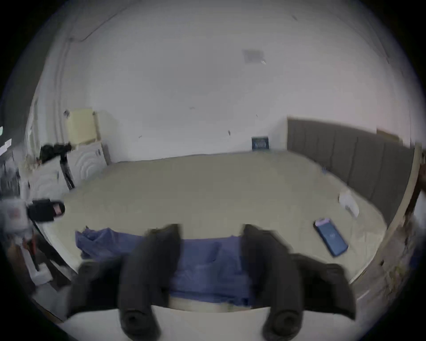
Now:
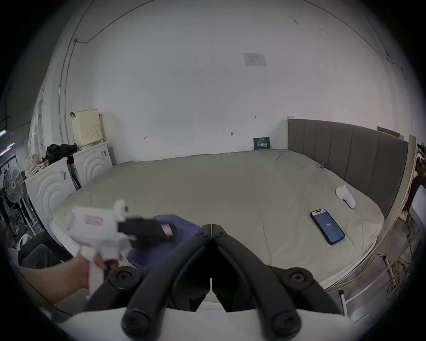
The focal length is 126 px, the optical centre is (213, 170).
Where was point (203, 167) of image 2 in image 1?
[200, 169]
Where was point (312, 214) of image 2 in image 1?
[315, 223]
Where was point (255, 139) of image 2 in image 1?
[253, 139]
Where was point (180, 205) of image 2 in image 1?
[175, 212]
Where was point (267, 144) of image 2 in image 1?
[266, 144]
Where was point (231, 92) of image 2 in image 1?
[230, 90]
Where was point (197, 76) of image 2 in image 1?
[195, 73]
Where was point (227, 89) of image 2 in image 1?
[226, 87]
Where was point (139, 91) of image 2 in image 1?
[135, 89]
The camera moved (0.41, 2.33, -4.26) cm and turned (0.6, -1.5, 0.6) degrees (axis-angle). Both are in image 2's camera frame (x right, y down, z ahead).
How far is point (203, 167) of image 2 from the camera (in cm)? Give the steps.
Same point in image 1: (200, 169)
Lens distortion: small
With the camera's turn undone = (200, 169) rotated by (-0.6, 1.5, -0.6) degrees = (203, 170)
Parallax in y = 170 - 167 = 3 px, too small to triangulate
Estimated depth ≈ 90.9 cm
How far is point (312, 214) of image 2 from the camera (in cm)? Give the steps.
Same point in image 1: (315, 223)
Lens distortion: too large to triangulate
Estimated depth ≈ 33.5 cm
